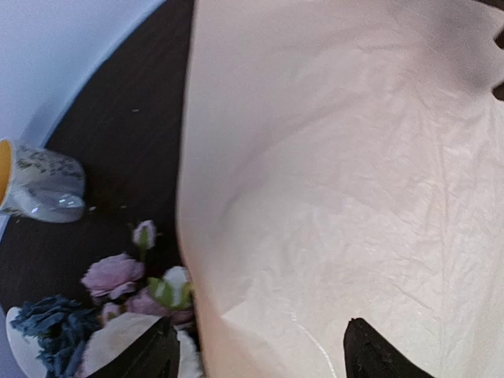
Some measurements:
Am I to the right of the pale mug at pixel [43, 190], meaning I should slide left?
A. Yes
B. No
A. Yes
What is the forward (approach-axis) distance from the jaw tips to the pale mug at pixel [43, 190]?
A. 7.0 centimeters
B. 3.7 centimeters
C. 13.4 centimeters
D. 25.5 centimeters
C. 13.4 centimeters
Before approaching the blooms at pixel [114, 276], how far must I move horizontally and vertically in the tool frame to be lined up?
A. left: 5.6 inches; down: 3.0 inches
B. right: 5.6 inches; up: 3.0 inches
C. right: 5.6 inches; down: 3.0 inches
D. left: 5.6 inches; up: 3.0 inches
A. left: 5.6 inches; down: 3.0 inches
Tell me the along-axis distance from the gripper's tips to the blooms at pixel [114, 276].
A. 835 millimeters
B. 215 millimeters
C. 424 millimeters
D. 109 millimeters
D. 109 millimeters
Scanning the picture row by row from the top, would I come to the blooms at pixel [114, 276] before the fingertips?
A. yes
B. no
A. yes
